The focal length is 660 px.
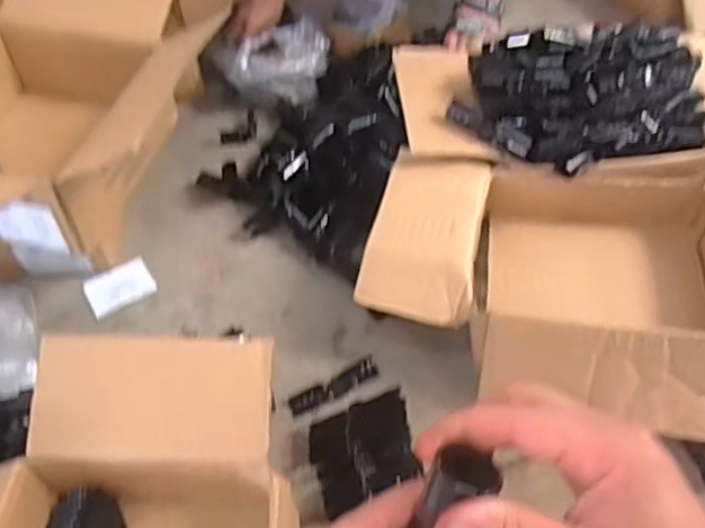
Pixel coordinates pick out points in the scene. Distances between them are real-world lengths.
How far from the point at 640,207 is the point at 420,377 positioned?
1.288ft

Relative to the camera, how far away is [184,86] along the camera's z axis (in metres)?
1.237

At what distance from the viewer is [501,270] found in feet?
3.158

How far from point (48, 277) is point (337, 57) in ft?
2.031

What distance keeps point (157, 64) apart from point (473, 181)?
0.467m

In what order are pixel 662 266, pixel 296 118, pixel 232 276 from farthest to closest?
pixel 296 118 > pixel 232 276 > pixel 662 266

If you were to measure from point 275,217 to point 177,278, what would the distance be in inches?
7.14

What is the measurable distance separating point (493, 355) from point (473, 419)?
531 millimetres

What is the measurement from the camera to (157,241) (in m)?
1.055

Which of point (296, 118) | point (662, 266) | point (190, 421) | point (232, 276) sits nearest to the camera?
point (190, 421)

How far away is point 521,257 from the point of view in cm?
96.3

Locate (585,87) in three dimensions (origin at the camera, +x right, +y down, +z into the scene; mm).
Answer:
(345, -263, 987)

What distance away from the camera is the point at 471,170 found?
3.061 ft

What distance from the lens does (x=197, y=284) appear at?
39.87 inches

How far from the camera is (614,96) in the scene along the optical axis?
974 millimetres

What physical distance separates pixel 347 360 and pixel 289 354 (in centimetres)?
8.6

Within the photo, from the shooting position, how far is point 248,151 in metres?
1.179

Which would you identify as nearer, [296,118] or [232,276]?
[232,276]

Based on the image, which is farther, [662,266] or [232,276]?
[232,276]

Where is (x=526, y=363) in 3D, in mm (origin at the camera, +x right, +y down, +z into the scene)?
(211, 120, 808)

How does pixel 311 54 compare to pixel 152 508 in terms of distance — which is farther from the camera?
pixel 311 54

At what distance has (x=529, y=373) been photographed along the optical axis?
0.807 meters

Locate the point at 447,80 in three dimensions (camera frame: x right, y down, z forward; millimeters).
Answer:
(153, -295, 1066)
